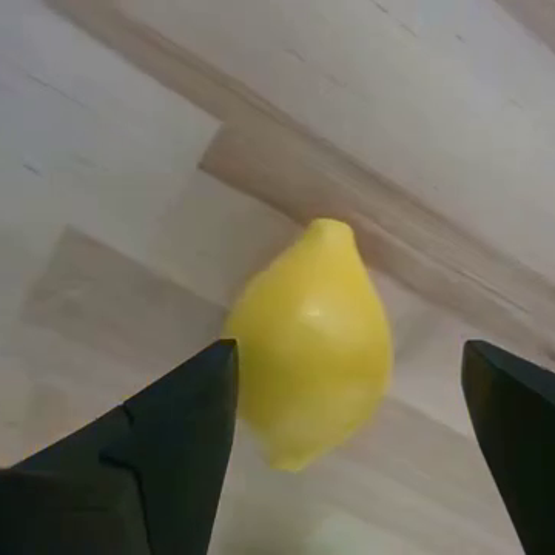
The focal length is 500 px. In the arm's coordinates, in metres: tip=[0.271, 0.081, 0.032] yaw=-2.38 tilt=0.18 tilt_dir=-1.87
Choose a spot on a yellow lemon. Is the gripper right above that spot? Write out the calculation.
Yellow lemon: pixel (307, 343)
Spot straight below the gripper: (343, 325)
Gap right in the picture ≈ -0.009 m
Gap up in the picture ≈ -0.004 m
Picture right, in the arm's axes = (cos(yaw), sin(yaw)) = (cos(-2.38), sin(-2.38)) = (-0.724, -0.690)
Picture up, in the arm's axes = (-sin(yaw), cos(yaw)) = (0.690, -0.724)
Move = gap right × picture right + gap up × picture up = -0.009 × (-0.724, -0.690) + (-0.004) × (0.690, -0.724) = (0.004, 0.009) m
Goal = tip + move = (0.271, 0.081) + (0.004, 0.009) = (0.275, 0.090) m
Distance to move = √(0.004² + 0.009²) = 0.010 m
Lined up (within 0.02 m)? 0.010 < 0.02, so yes
